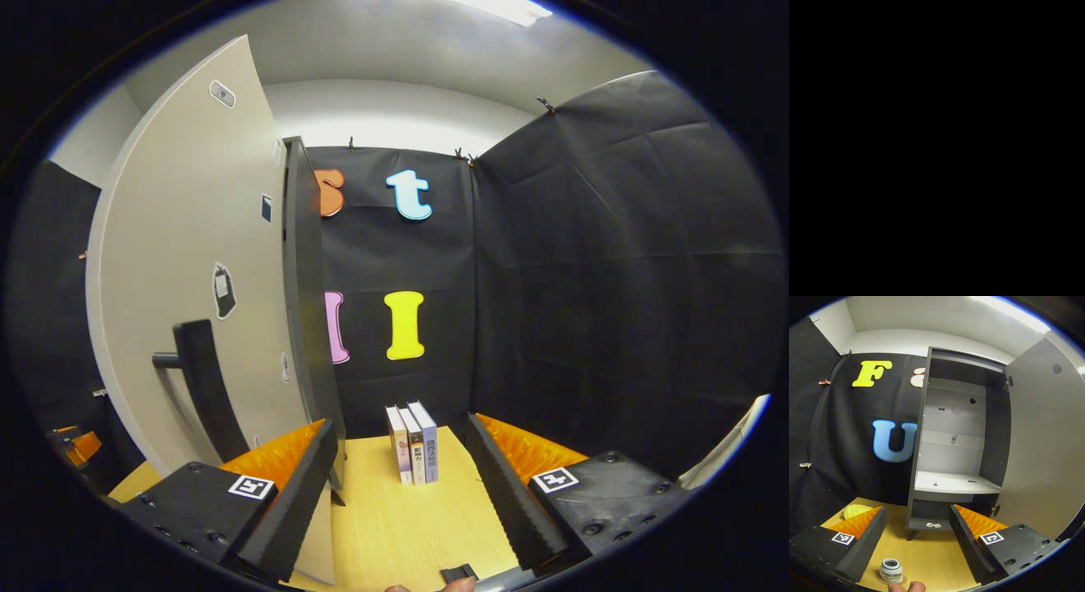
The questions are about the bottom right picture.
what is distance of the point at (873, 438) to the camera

The photo places the point at (873, 438) at a depth of 77.0 cm.

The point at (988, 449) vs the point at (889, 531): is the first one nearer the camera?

no

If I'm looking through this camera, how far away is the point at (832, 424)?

Seen from the camera, the point at (832, 424) lies at a depth of 67.4 cm.

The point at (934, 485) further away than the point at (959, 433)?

no

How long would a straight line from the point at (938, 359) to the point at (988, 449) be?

Going straight from the point at (938, 359) to the point at (988, 449) covers 54.1 cm.

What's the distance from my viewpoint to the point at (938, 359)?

The point at (938, 359) sits 43.1 cm from the camera.

